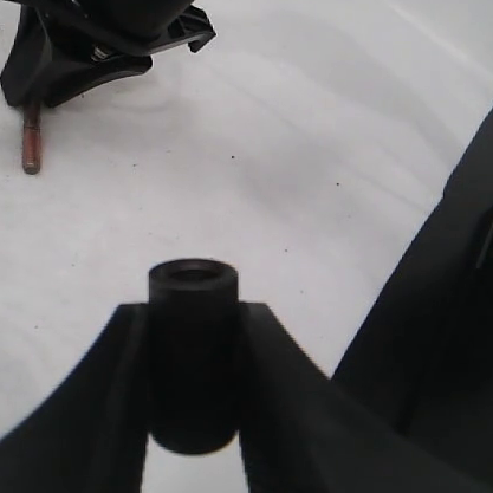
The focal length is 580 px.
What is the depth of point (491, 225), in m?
0.47
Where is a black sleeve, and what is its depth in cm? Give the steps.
Position in the image: (193, 357)
Endpoints: (187, 454), (196, 259)
Size in pixels = √((196 - 187)² + (454 - 259)²) = 195 px
True size ≈ 3.6 cm
Depth = focal length · true size / size in pixels = 580 · 3.6 / 195 = 10.7 cm
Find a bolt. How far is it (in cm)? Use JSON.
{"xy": [32, 148], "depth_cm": 31.2}
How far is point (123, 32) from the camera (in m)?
0.28
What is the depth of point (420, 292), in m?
0.38
